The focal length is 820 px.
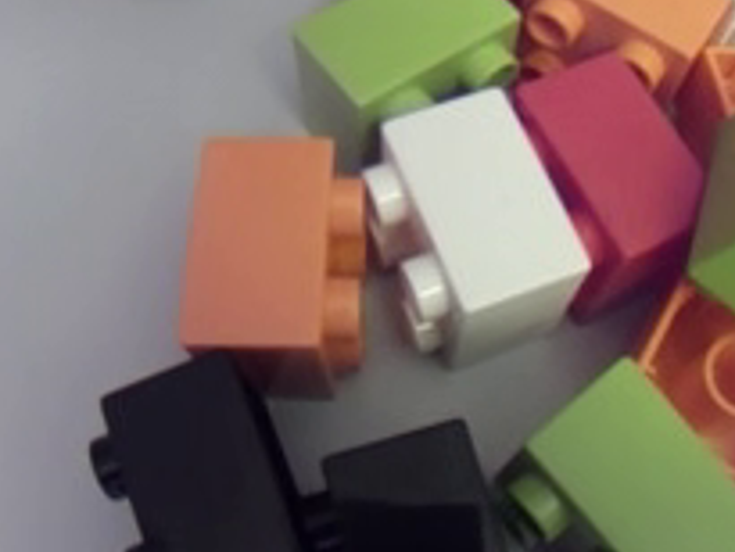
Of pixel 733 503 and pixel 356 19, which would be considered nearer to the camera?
pixel 733 503

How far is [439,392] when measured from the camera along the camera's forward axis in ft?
0.441

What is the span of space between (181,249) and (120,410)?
0.159 ft

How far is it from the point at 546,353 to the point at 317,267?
48 millimetres

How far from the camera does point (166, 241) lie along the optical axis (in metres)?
0.147

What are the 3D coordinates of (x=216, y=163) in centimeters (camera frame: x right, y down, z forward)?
(-2.2, -1.7, 11.6)

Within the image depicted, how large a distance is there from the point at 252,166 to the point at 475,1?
4.5 centimetres

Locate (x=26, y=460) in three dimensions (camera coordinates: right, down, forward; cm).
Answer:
(-6.1, 3.1, 13.2)

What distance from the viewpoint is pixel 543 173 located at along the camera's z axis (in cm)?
11.4

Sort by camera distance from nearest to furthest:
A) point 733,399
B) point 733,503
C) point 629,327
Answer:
1. point 733,503
2. point 733,399
3. point 629,327

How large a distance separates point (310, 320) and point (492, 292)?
0.080 feet

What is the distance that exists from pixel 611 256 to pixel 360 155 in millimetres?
44

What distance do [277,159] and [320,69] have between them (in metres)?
0.018

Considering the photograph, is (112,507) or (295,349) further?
(112,507)

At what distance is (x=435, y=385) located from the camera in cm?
13.5

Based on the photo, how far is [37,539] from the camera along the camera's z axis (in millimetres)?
127

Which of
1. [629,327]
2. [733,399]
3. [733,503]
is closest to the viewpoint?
[733,503]

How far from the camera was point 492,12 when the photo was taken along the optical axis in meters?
0.125

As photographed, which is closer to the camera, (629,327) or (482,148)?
(482,148)

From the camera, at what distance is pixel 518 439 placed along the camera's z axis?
13.1cm

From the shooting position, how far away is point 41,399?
0.448 ft

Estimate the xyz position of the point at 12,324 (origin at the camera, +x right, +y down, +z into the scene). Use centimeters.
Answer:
(-6.6, 0.7, 14.2)

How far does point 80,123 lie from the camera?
157 millimetres
